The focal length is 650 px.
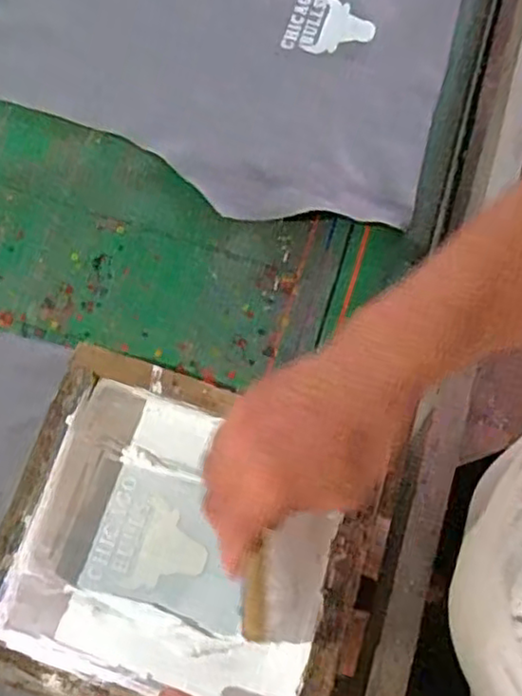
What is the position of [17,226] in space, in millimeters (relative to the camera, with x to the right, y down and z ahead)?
(-226, -109, 584)

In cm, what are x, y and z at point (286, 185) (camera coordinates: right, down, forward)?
(1.9, -14.5, 60.1)

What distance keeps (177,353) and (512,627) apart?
12.49 inches

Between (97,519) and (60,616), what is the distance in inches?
2.99

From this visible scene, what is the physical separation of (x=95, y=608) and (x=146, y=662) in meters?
0.055

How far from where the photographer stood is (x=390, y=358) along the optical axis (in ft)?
1.197

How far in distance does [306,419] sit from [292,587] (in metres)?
0.157

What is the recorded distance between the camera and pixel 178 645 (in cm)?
46.5

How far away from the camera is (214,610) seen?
47.6 cm

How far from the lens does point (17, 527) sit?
0.451m

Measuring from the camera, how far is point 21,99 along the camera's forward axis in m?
0.624

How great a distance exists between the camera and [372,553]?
467mm

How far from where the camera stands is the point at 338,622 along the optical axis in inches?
17.67

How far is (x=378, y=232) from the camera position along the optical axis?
1.945ft

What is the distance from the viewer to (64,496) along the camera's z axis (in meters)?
0.497

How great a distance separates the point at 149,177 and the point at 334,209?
17.2 cm

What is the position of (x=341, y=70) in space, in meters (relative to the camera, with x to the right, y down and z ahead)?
(0.074, -0.269, 0.657)

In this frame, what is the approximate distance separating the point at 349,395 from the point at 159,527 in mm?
210
